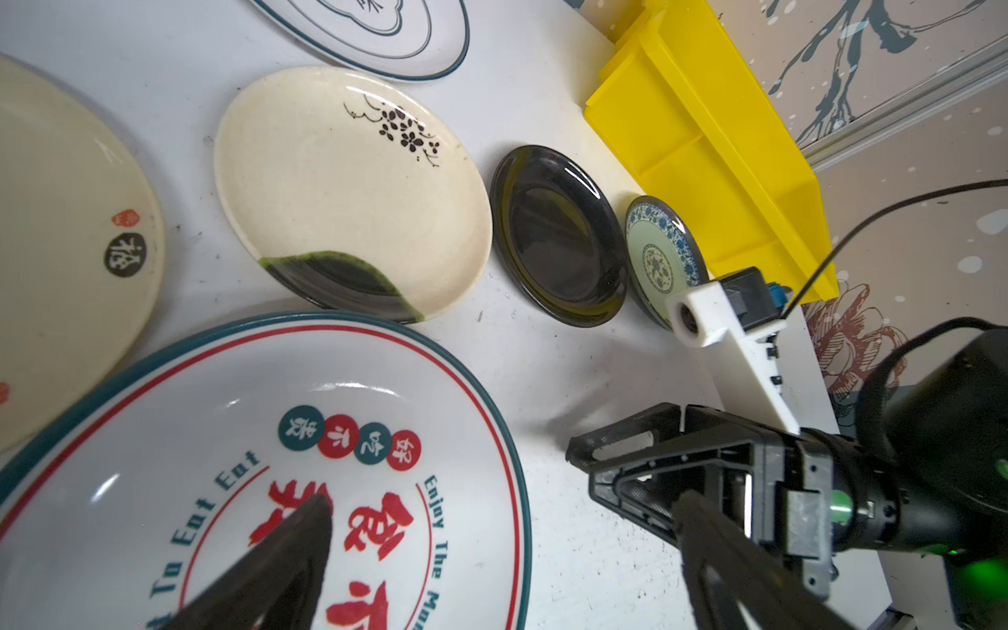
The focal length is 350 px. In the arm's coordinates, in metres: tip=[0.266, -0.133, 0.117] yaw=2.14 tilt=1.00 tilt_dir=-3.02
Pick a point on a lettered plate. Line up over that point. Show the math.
Lettered plate: pixel (289, 408)
Spot straight below the gripper: (378, 491)
Offset right in the image ≈ -0.045 m
Offset up in the image ≈ 0.034 m
Image right, in the arm's axes = (cos(yaw), sin(yaw)) = (cos(2.14), sin(2.14)) = (-0.539, 0.842)
Image up, in the arm's axes = (-sin(yaw), cos(yaw)) = (-0.842, -0.539)
Move = offset right × image right + offset up × image up = -0.045 × (-0.539, 0.842) + 0.034 × (-0.842, -0.539) = (-0.004, -0.056) m
Goal = tip + move = (0.266, -0.133) + (-0.004, -0.056) = (0.262, -0.189) m
Distance to move = √((-0.004)² + (-0.056)²) = 0.056 m
Lined up before moving (within 0.02 m)? 0.056 ≥ 0.02, so no
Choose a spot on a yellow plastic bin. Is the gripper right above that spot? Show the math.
Yellow plastic bin: pixel (680, 112)
Spot straight below the gripper: (378, 491)
Offset right in the image ≈ 0.222 m
Offset up in the image ≈ 0.299 m
Image right, in the arm's axes = (cos(yaw), sin(yaw)) = (cos(2.14), sin(2.14)) = (-0.539, 0.842)
Image up, in the arm's axes = (-sin(yaw), cos(yaw)) = (-0.842, -0.539)
Move = offset right × image right + offset up × image up = 0.222 × (-0.539, 0.842) + 0.299 × (-0.842, -0.539) = (-0.371, 0.026) m
Goal = tip + move = (0.266, -0.133) + (-0.371, 0.026) = (-0.105, -0.107) m
Distance to move = √((-0.371)² + 0.026²) = 0.372 m
Lined up (within 0.02 m)? 0.372 ≥ 0.02, so no
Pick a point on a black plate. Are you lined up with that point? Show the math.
Black plate: pixel (558, 234)
Spot straight below the gripper: (378, 491)
Offset right in the image ≈ 0.128 m
Offset up in the image ≈ 0.180 m
Image right, in the arm's axes = (cos(yaw), sin(yaw)) = (cos(2.14), sin(2.14)) = (-0.539, 0.842)
Image up, in the arm's axes = (-sin(yaw), cos(yaw)) = (-0.842, -0.539)
Move = offset right × image right + offset up × image up = 0.128 × (-0.539, 0.842) + 0.180 × (-0.842, -0.539) = (-0.221, 0.011) m
Goal = tip + move = (0.266, -0.133) + (-0.221, 0.011) = (0.045, -0.122) m
Distance to move = √((-0.221)² + 0.011²) = 0.221 m
Lined up (within 0.02 m)? 0.221 ≥ 0.02, so no
